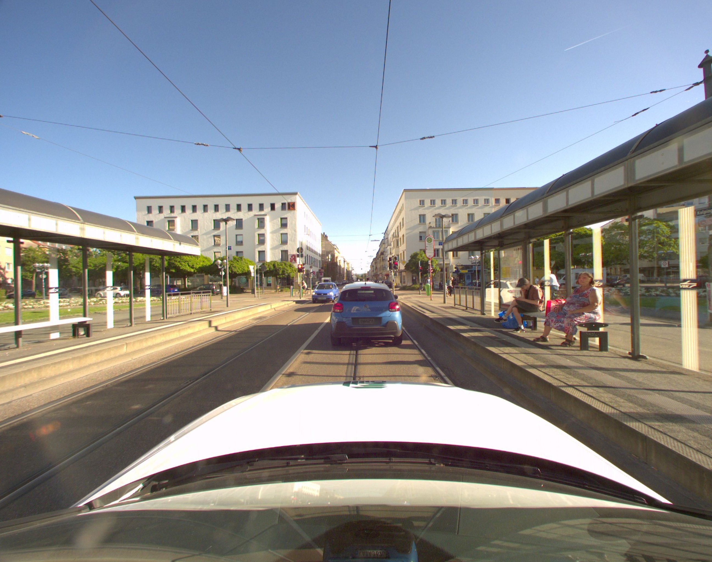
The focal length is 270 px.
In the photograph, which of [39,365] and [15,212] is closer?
[39,365]

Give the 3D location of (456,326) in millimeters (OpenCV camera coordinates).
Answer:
(2347, 1140, 6559)

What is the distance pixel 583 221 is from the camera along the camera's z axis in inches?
200

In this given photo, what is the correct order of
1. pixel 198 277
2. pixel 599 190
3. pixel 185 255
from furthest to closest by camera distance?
pixel 198 277 → pixel 185 255 → pixel 599 190

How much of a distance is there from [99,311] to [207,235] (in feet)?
126

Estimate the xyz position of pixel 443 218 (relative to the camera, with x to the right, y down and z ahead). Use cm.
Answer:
(435, -318, 1402)

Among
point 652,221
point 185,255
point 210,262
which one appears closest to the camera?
point 185,255

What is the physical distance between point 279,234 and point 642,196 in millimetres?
49898

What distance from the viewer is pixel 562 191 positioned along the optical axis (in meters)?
3.77

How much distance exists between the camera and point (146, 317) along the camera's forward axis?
10.8 meters

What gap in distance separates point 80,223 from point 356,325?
6031 millimetres

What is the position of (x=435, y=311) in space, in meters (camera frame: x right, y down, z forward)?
(2.81, 1.17, 10.00)

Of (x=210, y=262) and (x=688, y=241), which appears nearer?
(x=688, y=241)

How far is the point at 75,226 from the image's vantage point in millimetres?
5341

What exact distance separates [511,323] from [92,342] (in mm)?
9545

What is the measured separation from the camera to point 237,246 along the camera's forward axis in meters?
49.5

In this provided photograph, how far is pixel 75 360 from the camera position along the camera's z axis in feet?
15.1

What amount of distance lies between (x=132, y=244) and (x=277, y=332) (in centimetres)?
426

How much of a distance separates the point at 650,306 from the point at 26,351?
20737mm

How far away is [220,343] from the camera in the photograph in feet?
22.0

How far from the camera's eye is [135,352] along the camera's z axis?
18.3 feet

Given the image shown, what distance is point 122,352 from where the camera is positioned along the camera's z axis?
18.0ft

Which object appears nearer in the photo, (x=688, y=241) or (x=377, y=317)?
(x=688, y=241)
